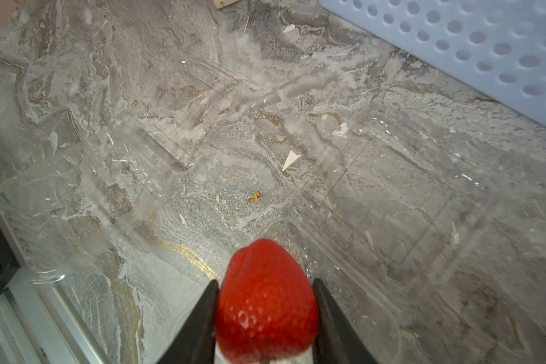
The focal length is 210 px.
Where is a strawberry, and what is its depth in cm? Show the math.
Pixel: (267, 308)
Endpoints: (217, 306), (313, 293)
Apparent span = sqrt((313 - 217)^2 + (306 - 293)^2) = 97 px
Physical span: about 3.6 cm
Distance = focal length * physical span / apparent span = 210 * 3.6 / 97 = 7.8 cm
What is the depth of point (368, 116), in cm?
18.3
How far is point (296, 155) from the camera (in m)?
0.189
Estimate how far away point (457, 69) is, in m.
0.166
